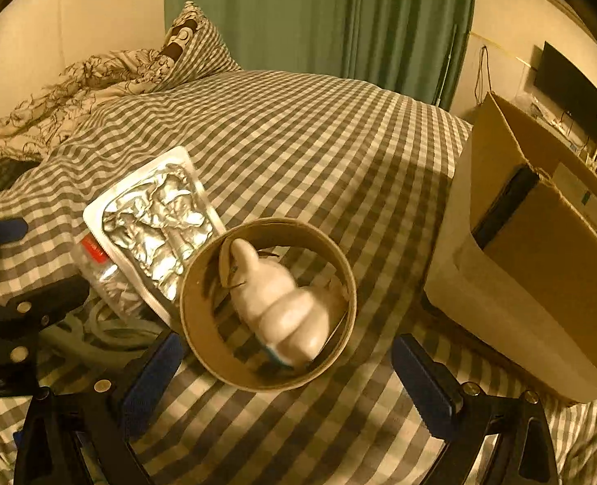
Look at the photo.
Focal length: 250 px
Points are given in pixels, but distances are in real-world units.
What's the distance between point (170, 106) and point (201, 319)? The distance is about 36.6 cm.
How distant is point (468, 117) from point (151, 118)? Around 205.3 cm, point to point.
How far does the camera sit from point (425, 369)? Depth: 7.5 cm.
